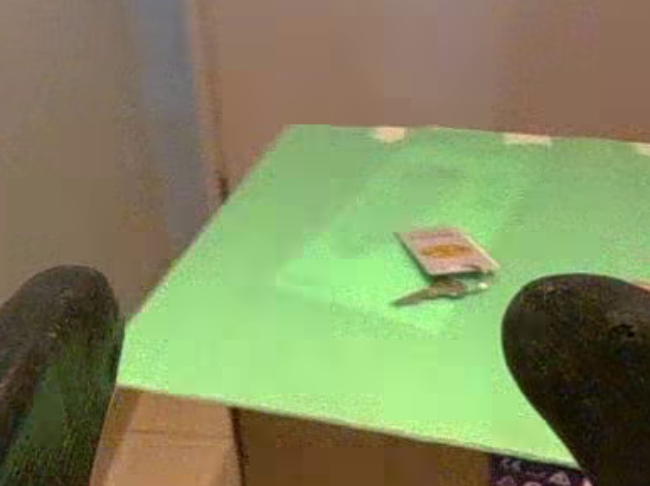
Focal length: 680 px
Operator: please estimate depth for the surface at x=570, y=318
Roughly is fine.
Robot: Somewhere near 4in.
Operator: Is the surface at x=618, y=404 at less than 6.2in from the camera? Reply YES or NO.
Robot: YES
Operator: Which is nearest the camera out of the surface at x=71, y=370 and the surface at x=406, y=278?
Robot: The surface at x=71, y=370 sits closer.
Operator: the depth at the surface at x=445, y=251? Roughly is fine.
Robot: I'd estimate 20in.
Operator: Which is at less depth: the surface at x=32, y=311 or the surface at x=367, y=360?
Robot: The surface at x=32, y=311 is closer.
